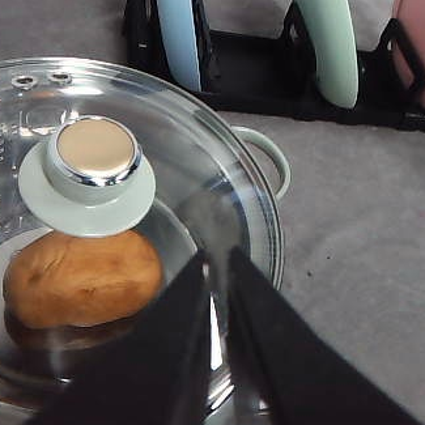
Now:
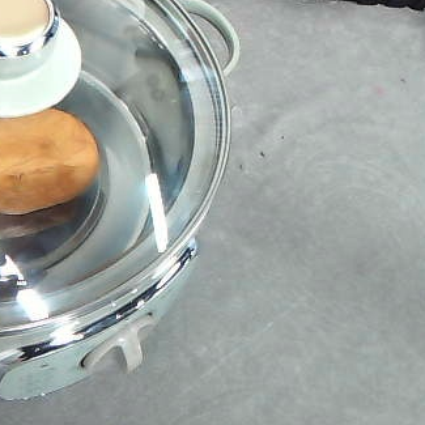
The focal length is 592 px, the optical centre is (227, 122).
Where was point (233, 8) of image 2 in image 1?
[280, 133]
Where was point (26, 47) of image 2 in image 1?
[113, 178]
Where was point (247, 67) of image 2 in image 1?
[294, 188]
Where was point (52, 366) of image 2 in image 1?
out of view
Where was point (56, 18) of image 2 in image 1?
[139, 154]
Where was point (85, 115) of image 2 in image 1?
[151, 235]
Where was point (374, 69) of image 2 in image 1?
[416, 193]
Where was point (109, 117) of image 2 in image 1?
[171, 237]
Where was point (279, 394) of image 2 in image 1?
out of view
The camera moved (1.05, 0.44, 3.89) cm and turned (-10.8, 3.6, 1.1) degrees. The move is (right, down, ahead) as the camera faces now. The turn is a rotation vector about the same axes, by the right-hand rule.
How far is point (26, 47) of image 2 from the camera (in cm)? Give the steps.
Match in image 1: (113, 178)
Lens distortion: small
Without the rotation = (113, 178) rotated by (10.8, -3.6, -1.1) degrees = (74, 69)
Disparity in x = 74 − 26 = 48 px
Pixels from centre = 74 − 227 = -153 px
Depth = (focal length × move right − pixels from centre × move ahead) / disparity = (592 × 1.05 − (-153) × 3.89) / 48 = (621.6 − (-595.17)) / 48 = 1216.77 / 48 = 25.3 cm
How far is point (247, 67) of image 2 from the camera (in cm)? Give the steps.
Match in image 1: (294, 188)
Lens distortion: small
Without the rotation = (294, 188) rotated by (10.8, -3.6, -1.1) degrees = (256, 75)
Disparity in x = 256 − 247 = 9 px, too small to triangulate
Depth ≈ 55.1 cm
